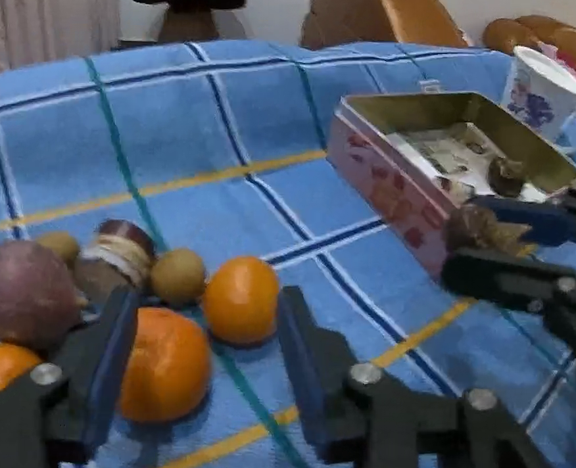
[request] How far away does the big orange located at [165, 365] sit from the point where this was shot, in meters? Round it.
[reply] About 0.13m from the camera.
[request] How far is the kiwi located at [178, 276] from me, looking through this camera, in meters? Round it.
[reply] I'd estimate 0.18m.
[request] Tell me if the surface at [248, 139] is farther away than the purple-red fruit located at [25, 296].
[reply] yes
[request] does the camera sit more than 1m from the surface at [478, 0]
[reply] yes
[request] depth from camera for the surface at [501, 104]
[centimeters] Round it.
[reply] About 42cm from the camera.
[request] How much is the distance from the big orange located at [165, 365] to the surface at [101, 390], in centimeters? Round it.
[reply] approx 6cm
